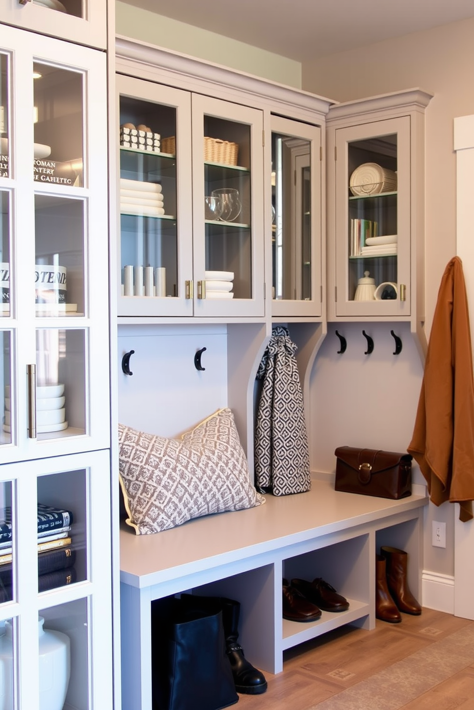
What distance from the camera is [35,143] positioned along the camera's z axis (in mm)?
2072

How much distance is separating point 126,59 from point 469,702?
2553mm

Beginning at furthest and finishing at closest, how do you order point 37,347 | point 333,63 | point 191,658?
point 333,63
point 191,658
point 37,347

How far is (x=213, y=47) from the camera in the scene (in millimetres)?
3510

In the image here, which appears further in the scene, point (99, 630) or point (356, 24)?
point (356, 24)

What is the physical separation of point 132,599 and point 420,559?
167 centimetres

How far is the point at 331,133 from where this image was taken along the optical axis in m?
3.63

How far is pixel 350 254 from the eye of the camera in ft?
11.8

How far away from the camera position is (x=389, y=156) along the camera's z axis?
11.4 ft

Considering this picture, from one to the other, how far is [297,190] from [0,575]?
216cm

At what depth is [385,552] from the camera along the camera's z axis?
3598mm

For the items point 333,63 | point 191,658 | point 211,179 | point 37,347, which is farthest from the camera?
point 333,63

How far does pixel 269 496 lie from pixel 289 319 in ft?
2.64

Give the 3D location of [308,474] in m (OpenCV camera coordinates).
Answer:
(0.33, 0.56, 3.64)

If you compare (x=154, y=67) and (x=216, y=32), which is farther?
(x=216, y=32)

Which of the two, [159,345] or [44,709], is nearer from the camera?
[44,709]

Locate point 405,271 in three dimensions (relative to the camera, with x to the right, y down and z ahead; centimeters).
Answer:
(74, -37, 342)

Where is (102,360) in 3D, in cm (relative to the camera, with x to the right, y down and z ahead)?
(-39, 2, 222)

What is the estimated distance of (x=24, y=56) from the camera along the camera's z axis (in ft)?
6.65

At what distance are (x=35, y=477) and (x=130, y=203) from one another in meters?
1.19

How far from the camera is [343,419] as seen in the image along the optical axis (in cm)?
385

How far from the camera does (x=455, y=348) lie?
3.33 metres

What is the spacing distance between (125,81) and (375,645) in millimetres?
2393
